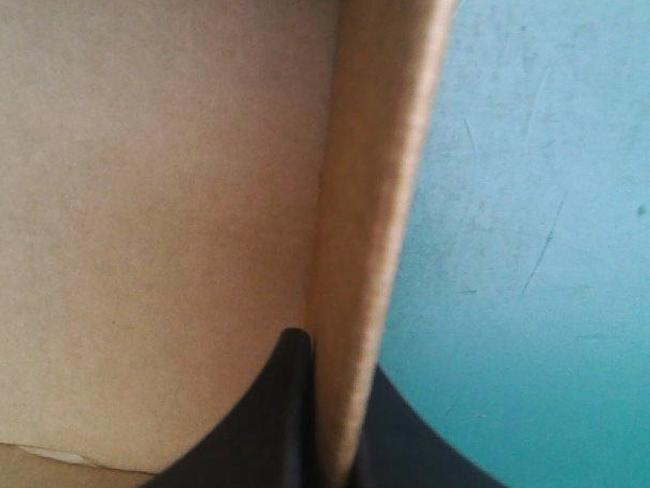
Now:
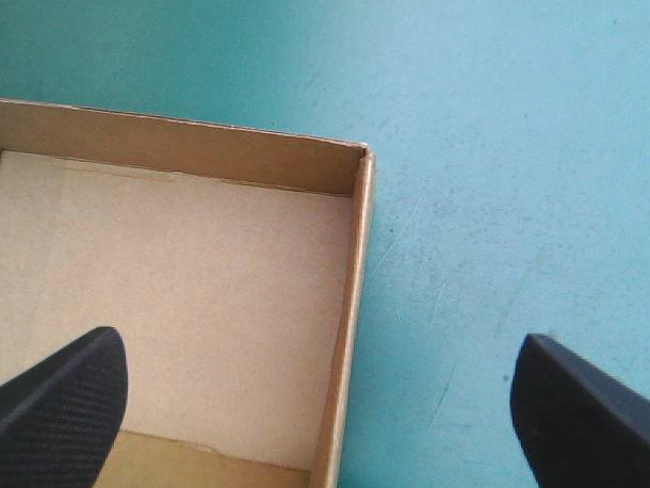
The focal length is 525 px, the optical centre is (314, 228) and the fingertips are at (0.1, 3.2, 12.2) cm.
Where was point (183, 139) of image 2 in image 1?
out of view
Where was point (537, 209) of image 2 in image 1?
out of view
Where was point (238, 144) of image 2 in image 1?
out of view
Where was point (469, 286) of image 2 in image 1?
[587, 69]
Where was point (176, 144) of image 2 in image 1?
out of view
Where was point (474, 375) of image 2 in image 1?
[593, 213]
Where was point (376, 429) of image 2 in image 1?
[443, 307]
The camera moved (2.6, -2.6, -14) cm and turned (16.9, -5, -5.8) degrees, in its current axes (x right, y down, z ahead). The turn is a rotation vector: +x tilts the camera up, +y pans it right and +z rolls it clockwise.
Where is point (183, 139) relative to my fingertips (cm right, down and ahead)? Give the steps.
Same point in image 1: out of view, so can't triangulate
Depth by eye ≈ 29.0 cm
Right of the camera = (x - centre x) * depth / focal length = (183 - 314) * 29.0 / 525 = -7.2 cm
Down from the camera = (y - centre y) * depth / focal length = (139 - 228) * 29.0 / 525 = -4.9 cm
Offset = (right, down, depth) - fingertips = (-7.2, -4.9, 29.0) - (0.1, 3.2, 12.2) = (-7.3, -8.1, 16.8) cm
Would the fingertips close on that exact spot? no
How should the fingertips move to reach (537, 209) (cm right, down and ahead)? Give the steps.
Same point in image 1: out of view, so can't triangulate
Depth by eye ≈ 34.4 cm
Right of the camera = (x - centre x) * depth / focal length = (537 - 314) * 34.4 / 525 = 14.6 cm
Down from the camera = (y - centre y) * depth / focal length = (209 - 228) * 34.4 / 525 = -1.2 cm
Offset = (right, down, depth) - fingertips = (14.6, -1.2, 34.4) - (0.1, 3.2, 12.2) = (14.5, -4.4, 22.2) cm
Would the fingertips close on that exact spot? no
